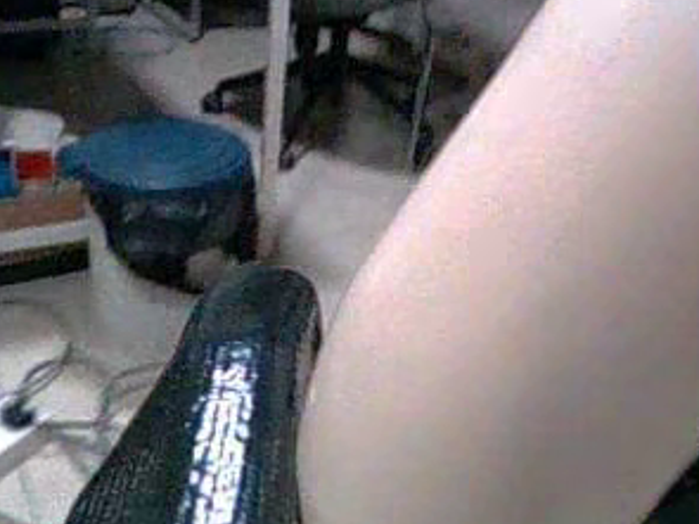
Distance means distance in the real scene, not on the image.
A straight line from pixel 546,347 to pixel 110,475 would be 3 centimetres long.
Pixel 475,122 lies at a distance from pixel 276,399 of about 2 centimetres.
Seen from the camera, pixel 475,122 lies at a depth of 6 centimetres.
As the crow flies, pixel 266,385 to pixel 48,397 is 117 centimetres.
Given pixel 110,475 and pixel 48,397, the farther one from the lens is pixel 48,397.
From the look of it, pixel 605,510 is 6 centimetres from the camera.
